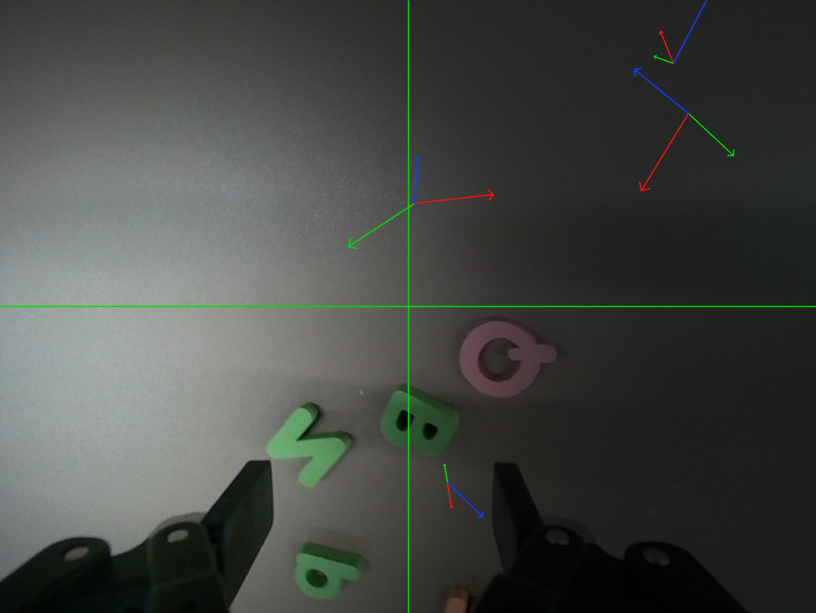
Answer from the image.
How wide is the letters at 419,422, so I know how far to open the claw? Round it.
Close to 3 cm.
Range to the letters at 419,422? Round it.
About 22 cm.
